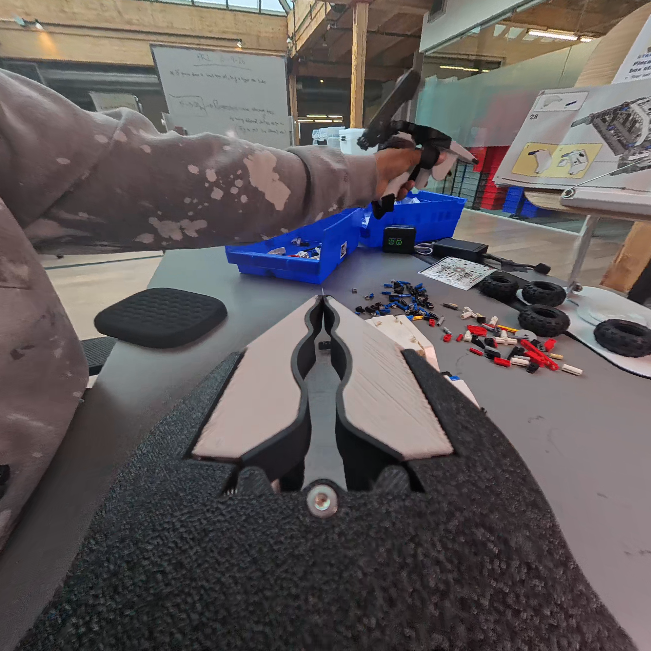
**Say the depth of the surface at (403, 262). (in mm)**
619 millimetres

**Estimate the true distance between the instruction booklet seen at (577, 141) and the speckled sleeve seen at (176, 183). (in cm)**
50.4 centimetres

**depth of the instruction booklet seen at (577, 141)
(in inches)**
13.9 inches

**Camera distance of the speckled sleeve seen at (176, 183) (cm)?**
30.9 centimetres

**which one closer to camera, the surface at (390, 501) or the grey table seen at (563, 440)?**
the surface at (390, 501)

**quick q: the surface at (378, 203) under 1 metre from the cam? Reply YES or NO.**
YES

